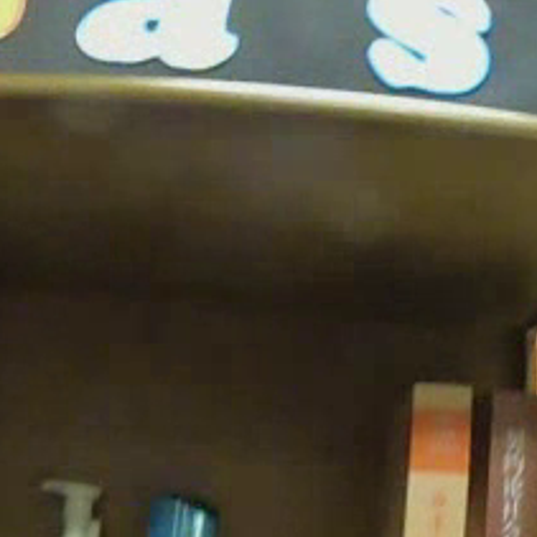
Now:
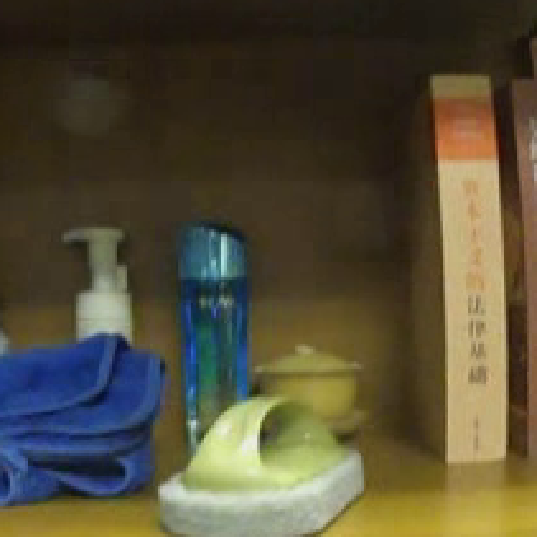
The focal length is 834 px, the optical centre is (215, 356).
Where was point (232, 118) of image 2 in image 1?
[223, 382]
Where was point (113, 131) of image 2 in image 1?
[105, 383]
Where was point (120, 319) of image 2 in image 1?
out of view
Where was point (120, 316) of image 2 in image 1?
out of view
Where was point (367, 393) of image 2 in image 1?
out of view
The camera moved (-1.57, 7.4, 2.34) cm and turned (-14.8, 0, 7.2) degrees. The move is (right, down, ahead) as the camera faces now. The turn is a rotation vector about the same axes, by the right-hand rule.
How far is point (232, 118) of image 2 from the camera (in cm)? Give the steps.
Same point in image 1: (223, 382)
Lens distortion: too large to triangulate
Depth: about 69.9 cm
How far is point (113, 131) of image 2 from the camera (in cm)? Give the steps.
Same point in image 1: (105, 383)
Lens distortion: too large to triangulate
Depth: about 70.1 cm
